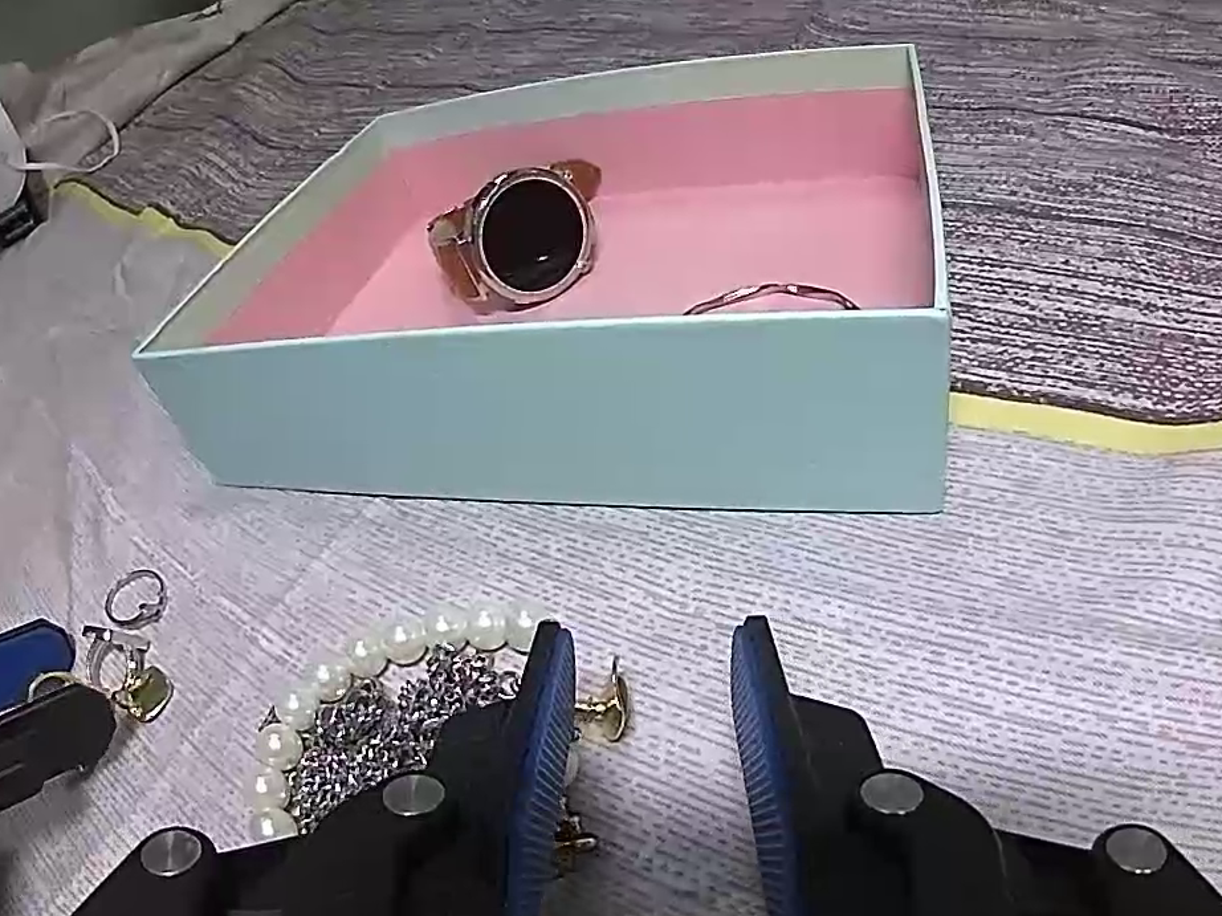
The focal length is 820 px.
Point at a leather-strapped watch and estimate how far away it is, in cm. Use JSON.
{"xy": [522, 241], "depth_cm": 23.7}
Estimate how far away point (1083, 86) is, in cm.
27.3
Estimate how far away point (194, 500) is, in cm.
20.7
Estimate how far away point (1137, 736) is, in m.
0.11
